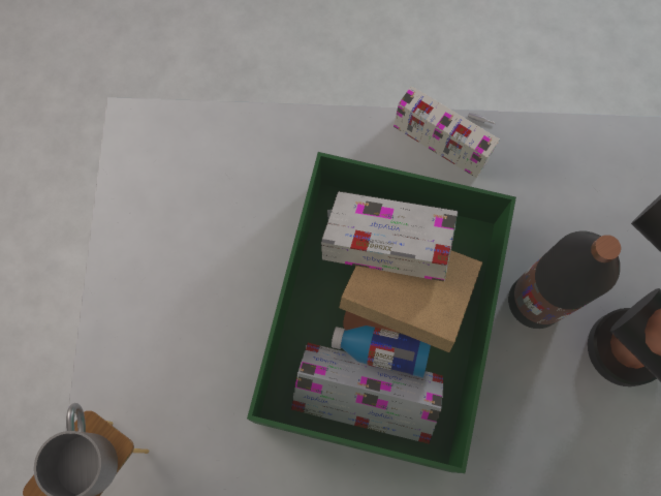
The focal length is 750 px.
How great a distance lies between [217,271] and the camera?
1.193m

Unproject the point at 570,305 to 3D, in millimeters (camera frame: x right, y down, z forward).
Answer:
(319, 76, 1000)

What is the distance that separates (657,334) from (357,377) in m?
0.399

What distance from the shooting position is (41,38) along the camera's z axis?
2047mm

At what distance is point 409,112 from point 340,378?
43.1 cm

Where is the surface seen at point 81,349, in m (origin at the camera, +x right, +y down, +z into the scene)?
(-0.383, 0.156, 1.157)

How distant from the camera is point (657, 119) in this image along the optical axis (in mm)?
1273

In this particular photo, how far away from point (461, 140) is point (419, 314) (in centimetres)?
29.7

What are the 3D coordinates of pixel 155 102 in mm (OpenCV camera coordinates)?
(-296, -245, 1272)

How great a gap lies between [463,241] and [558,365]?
9.47 inches

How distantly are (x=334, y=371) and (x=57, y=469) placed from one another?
38.8cm

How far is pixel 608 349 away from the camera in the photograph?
1.131m

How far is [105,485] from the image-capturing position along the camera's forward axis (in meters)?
0.963

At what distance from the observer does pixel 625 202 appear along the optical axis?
48.52 inches

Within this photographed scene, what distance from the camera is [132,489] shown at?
43.40 inches

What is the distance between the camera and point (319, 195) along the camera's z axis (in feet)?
4.024

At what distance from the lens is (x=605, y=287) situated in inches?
37.11

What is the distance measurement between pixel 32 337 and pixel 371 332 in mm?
1094
